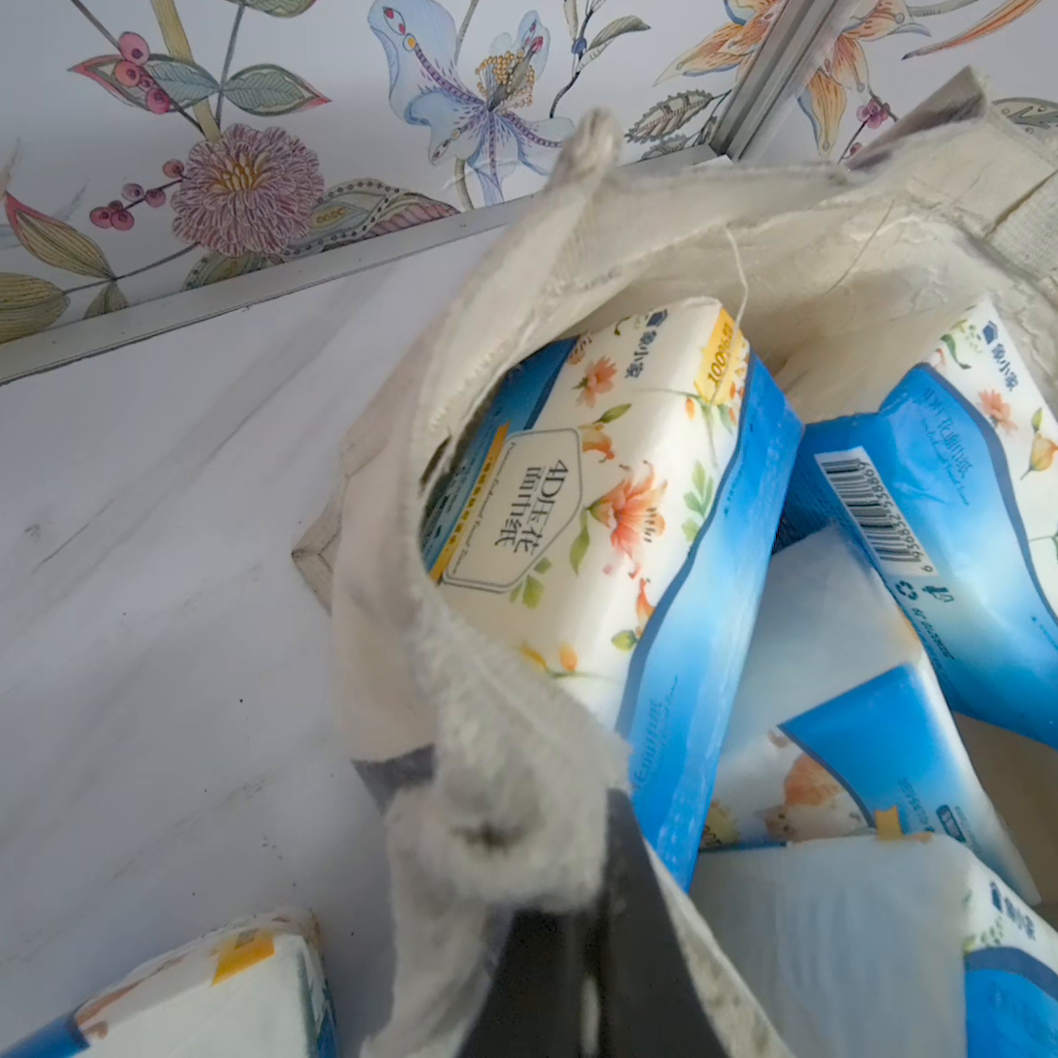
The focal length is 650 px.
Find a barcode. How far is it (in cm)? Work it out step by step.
Position in the image: (850, 470)
Opposite edges: (838, 453), (906, 565)
Apparent span = √((906 - 838)² + (565 - 453)²) = 131 px
Physical span ≈ 4.3 cm
Depth = focal length × physical span / apparent span = 650 × 4.3 / 131 = 21.3 cm
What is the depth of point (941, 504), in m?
0.19
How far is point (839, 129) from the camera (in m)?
0.59
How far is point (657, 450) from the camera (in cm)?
14.6
